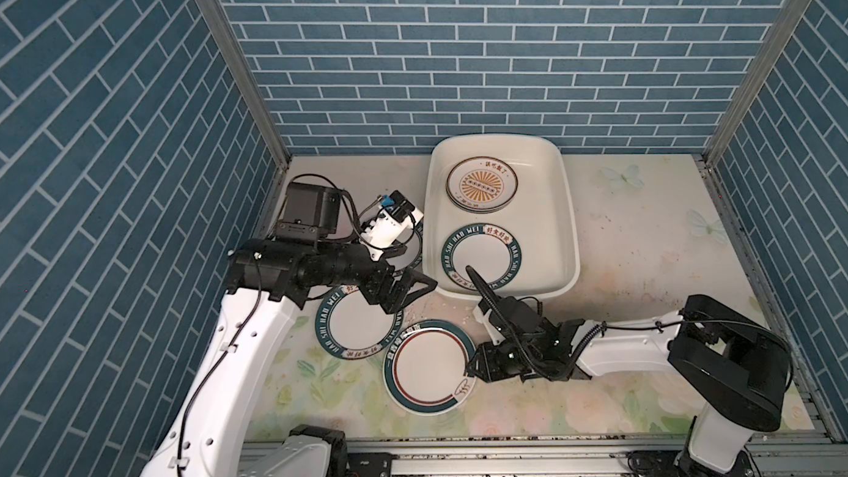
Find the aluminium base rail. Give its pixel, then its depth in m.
(797, 472), 0.772 m
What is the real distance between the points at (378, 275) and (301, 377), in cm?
41.2
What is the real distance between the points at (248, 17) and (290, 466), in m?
0.86
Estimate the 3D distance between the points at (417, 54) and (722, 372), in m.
0.85
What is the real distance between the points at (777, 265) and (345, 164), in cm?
108.8
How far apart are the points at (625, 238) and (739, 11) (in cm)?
54.5
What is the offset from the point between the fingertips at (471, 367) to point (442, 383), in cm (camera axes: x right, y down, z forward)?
-5.4, 2.4, -1.9
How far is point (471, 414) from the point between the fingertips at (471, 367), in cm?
8.4
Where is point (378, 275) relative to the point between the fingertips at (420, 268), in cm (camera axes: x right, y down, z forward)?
-4.4, -0.6, -9.5
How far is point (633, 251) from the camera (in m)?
1.05
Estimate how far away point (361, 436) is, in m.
0.80
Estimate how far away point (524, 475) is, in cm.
76.9
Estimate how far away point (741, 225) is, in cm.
115.1
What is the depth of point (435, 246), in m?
1.02
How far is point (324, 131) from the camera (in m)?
1.21
